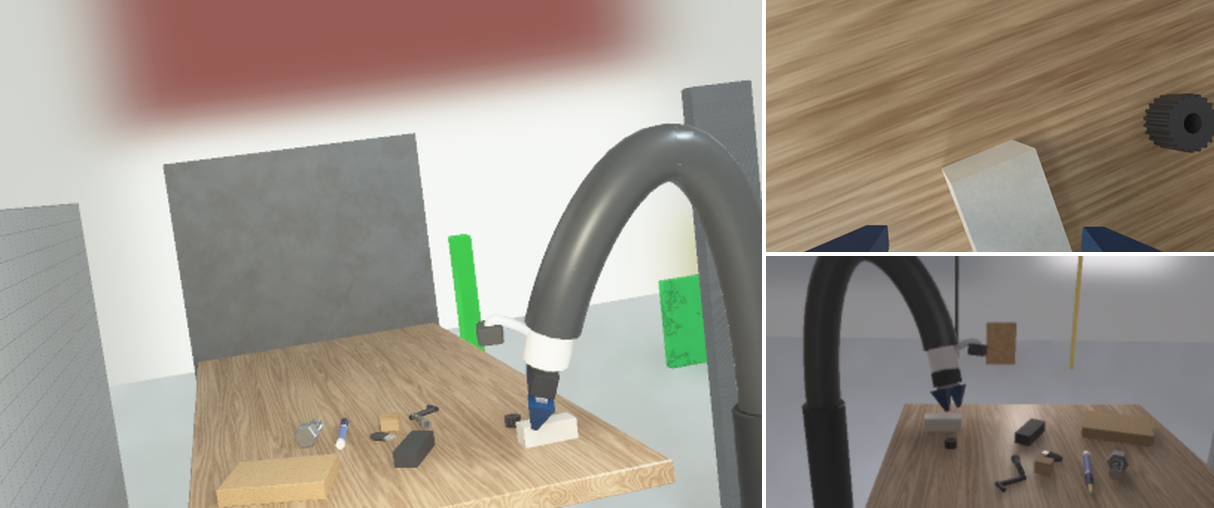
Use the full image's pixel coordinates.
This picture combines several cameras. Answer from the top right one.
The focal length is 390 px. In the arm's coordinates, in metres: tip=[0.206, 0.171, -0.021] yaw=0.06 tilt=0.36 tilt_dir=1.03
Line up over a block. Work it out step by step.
Block: pixel (1013, 224)
Going straight down, the gripper lands at: (977, 224)
Gap right in the image ≈ 0.012 m
Gap up in the image ≈ -0.001 m
Image right, in the arm's axes = (cos(yaw), sin(yaw)) = (cos(0.06), sin(0.06)) = (0.998, 0.060)
Image up, in the arm's axes = (-sin(yaw), cos(yaw)) = (-0.060, 0.998)
Move = gap right × image right + gap up × image up = 0.012 × (0.998, 0.060) + (-0.001) × (-0.060, 0.998) = (0.012, 0.000) m
New position = tip + move = (0.206, 0.171) + (0.012, 0.000) = (0.218, 0.171) m
Length of the move = √(0.012² + 0.000²) = 0.012 m
Lined up before moving (within 0.02 m)? 0.012 < 0.02, so yes
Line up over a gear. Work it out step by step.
Gear: pixel (1171, 122)
Going straight down, the gripper lands at: (977, 224)
Gap right in the image ≈ 0.080 m
Gap up in the image ≈ 0.031 m
Image right, in the arm's axes = (cos(yaw), sin(yaw)) = (cos(0.06), sin(0.06)) = (0.998, 0.060)
Image up, in the arm's axes = (-sin(yaw), cos(yaw)) = (-0.060, 0.998)
Move = gap right × image right + gap up × image up = 0.080 × (0.998, 0.060) + 0.031 × (-0.060, 0.998) = (0.078, 0.036) m
New position = tip + move = (0.206, 0.171) + (0.078, 0.036) = (0.284, 0.207) m
Length of the move = √(0.078² + 0.036²) = 0.086 m
Lined up before moving (within 0.02 m)? 0.086 ≥ 0.02, so no
